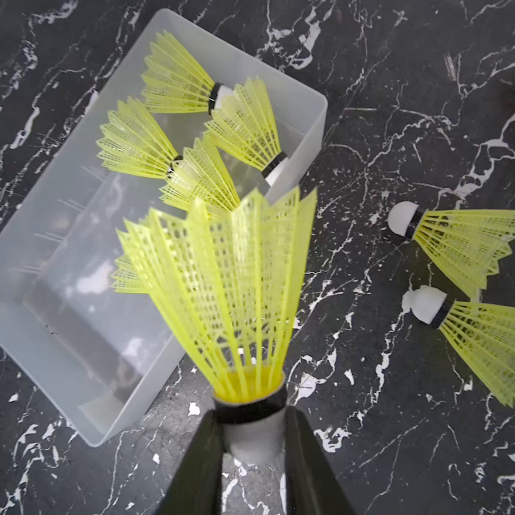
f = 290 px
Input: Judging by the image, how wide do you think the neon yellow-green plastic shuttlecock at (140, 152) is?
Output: 5.9 cm
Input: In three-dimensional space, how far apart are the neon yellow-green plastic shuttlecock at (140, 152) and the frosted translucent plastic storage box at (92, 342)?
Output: 17.0 cm
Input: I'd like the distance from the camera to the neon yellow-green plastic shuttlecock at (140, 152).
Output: 24.0 cm
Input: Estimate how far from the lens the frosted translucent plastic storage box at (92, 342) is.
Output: 27.3 cm
